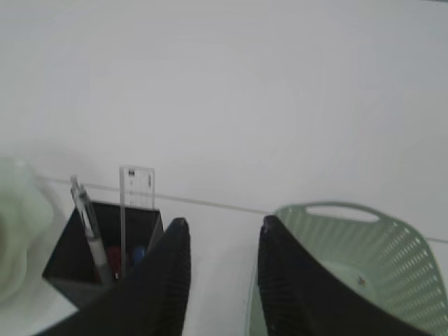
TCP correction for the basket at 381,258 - 0.162 m right / 0.164 m down
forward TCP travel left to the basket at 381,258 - 0.166 m
